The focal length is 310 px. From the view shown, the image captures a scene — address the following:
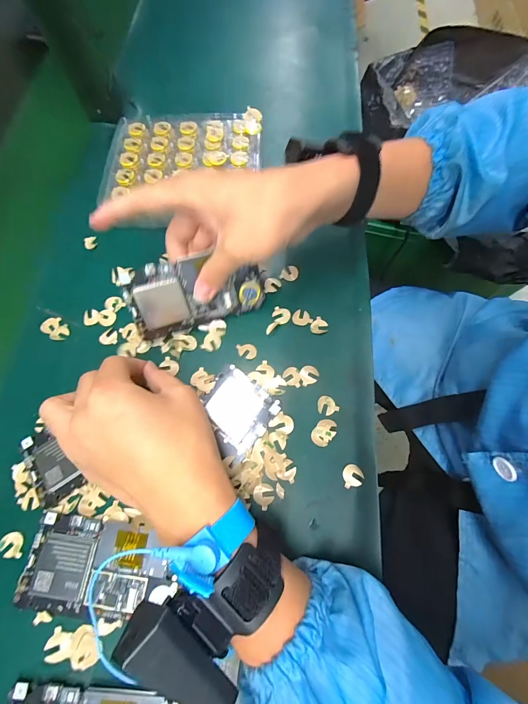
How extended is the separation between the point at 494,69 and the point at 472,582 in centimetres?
82.7

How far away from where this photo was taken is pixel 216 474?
0.208m

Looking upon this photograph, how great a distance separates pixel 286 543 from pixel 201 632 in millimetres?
95

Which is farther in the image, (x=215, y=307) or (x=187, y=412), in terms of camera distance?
(x=215, y=307)

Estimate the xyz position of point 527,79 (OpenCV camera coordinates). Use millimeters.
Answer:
(475, -492, 567)

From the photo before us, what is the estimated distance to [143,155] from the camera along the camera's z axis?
14.21 inches

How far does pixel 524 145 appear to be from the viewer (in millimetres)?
256

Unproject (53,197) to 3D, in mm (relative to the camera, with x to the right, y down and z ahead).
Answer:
(-280, -205, 417)

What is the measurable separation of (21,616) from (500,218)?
53.6 centimetres

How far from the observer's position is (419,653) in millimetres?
194

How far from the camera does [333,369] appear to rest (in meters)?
0.303

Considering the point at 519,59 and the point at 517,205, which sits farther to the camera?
the point at 519,59

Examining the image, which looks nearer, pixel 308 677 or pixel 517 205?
pixel 308 677

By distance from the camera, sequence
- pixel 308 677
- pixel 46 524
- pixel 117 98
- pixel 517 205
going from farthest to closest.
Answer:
pixel 117 98 → pixel 517 205 → pixel 46 524 → pixel 308 677

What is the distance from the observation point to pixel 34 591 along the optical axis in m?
0.241

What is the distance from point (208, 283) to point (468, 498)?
0.374 meters

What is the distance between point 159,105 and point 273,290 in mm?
351

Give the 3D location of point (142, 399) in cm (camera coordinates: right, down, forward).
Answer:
(-8.0, 3.1, 20.8)

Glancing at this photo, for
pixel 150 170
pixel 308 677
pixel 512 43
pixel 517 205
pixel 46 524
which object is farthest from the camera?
pixel 512 43

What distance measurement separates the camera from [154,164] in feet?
1.153

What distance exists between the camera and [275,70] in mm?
467

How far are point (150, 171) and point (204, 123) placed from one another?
0.095 m

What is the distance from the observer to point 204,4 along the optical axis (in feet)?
1.776
